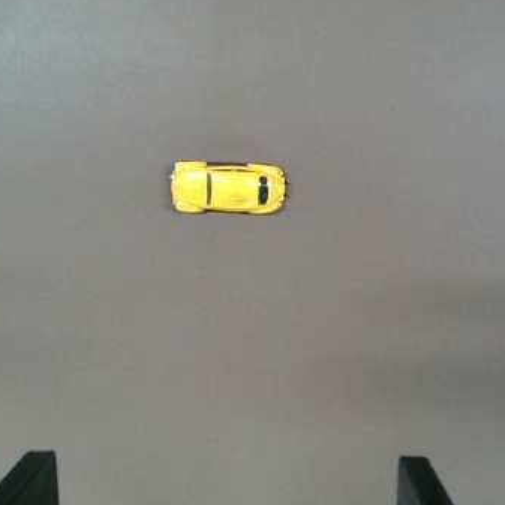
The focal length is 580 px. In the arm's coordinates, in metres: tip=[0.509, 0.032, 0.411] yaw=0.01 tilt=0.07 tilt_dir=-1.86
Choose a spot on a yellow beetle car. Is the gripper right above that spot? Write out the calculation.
Yellow beetle car: at (228, 188)
Going straight down, the gripper lands at: (263, 242)
Offset right in the image ≈ -0.029 m
Offset up in the image ≈ 0.056 m
Image right, in the arm's axes = (cos(yaw), sin(yaw)) = (cos(0.01), sin(0.01)) = (1.000, 0.010)
Image up, in the arm's axes = (-sin(yaw), cos(yaw)) = (-0.010, 1.000)
Move = offset right × image right + offset up × image up = -0.029 × (1.000, 0.010) + 0.056 × (-0.010, 1.000) = (-0.030, 0.056) m
Target = tip + move = (0.509, 0.032) + (-0.030, 0.056) = (0.479, 0.088) m
Length of the move = √((-0.030)² + 0.056²) = 0.064 m
Lined up (within 0.02 m)? 0.064 ≥ 0.02, so no
